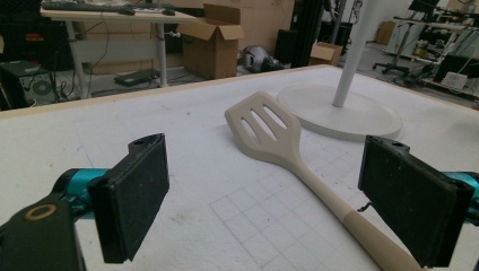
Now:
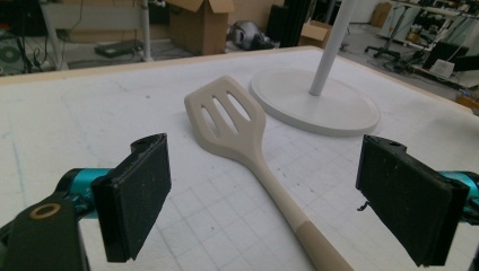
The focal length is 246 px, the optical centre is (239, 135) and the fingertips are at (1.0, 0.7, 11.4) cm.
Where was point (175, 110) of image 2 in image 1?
[215, 123]
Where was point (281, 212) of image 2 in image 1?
[326, 205]
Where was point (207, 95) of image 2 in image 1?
[245, 108]
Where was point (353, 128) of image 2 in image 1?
[377, 133]
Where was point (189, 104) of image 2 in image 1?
[229, 117]
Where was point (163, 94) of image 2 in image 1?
[201, 111]
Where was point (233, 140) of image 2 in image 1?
[273, 146]
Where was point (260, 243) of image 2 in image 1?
[312, 231]
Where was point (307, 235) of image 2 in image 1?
[354, 223]
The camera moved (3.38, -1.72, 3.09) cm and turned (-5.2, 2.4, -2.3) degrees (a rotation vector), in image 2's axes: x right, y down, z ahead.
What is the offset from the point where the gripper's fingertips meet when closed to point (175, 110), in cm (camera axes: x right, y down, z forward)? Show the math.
In image 1: (215, 123)
Lens distortion: small
Without the rotation = (215, 123) rotated by (5.2, -2.4, 2.3) degrees = (205, 99)
Shift in x = 205 − 175 = 30 px
Pixels from centre = 205 − 239 = -34 px
Depth = (focal length × move right − pixels from centre × move ahead) / shift = (246 × 3.38 − (-34) × 3.09) / 30 = (831.48 − (-105.06)) / 30 = 936.54 / 30 = 31.2 cm
Right of the camera = (x − centre x) × depth / focal length = (175 − 239) × 31.2 / 246 = -8.1 cm
Down from the camera = (y − centre y) × depth / focal length = (110 − 135) × 31.2 / 246 = -3.2 cm
From the fingertips = (right, down, depth) − fingertips = (-8.1, -3.2, 31.2) − (1.0, 0.7, 11.4) = (-9.1, -3.9, 19.8) cm
Would closing now pinch that exact spot? no
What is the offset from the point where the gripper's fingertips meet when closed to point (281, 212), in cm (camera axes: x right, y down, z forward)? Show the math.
In image 1: (326, 205)
Lens distortion: small
Without the rotation = (326, 205) rotated by (5.2, -2.4, 2.3) degrees = (311, 184)
Shift in x = 311 − 281 = 30 px
Pixels from centre = 311 − 239 = 72 px
Depth = (focal length × move right − pixels from centre × move ahead) / shift = (246 × 3.38 − 72 × 3.09) / 30 = (831.48 − 222.48) / 30 = 609 / 30 = 20.3 cm
Right of the camera = (x − centre x) × depth / focal length = (281 − 239) × 20.3 / 246 = 3.5 cm
Down from the camera = (y − centre y) × depth / focal length = (212 − 135) × 20.3 / 246 = 6.4 cm
From the fingertips = (right, down, depth) − fingertips = (3.5, 6.4, 20.3) − (1.0, 0.7, 11.4) = (2.5, 5.7, 8.9) cm
Would closing now pinch that exact spot? no
